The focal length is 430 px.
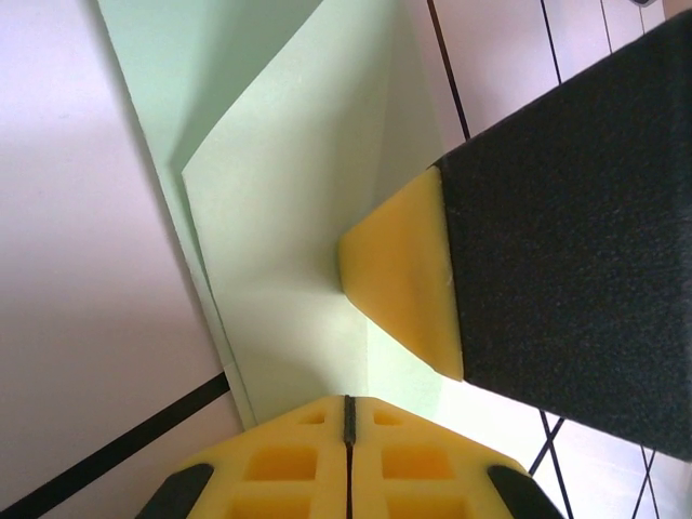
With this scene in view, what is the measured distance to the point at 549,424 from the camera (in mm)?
178

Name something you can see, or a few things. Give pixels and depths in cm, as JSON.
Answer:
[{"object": "paper", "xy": [292, 216], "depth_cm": 9.9}]

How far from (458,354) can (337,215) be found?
51 mm

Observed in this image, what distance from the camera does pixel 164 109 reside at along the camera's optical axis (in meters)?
0.08

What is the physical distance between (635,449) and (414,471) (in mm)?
248

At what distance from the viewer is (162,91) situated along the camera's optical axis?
0.08 m

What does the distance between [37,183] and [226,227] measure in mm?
33

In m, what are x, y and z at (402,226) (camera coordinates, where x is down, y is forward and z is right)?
(-0.006, 0.073, 0.010)

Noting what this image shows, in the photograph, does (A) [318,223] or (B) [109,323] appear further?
(A) [318,223]

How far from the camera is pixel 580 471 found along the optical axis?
0.640 feet

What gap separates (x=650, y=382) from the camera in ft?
0.16

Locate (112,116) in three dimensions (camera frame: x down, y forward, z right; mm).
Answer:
(-26, 75, -41)

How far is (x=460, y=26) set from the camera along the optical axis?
0.15 meters

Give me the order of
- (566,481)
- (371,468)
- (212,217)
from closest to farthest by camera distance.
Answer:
(371,468) < (212,217) < (566,481)

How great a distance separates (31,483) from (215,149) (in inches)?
2.54

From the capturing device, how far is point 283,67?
3.95 inches

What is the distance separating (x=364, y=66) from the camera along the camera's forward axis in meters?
0.12

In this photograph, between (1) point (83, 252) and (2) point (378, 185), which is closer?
(1) point (83, 252)
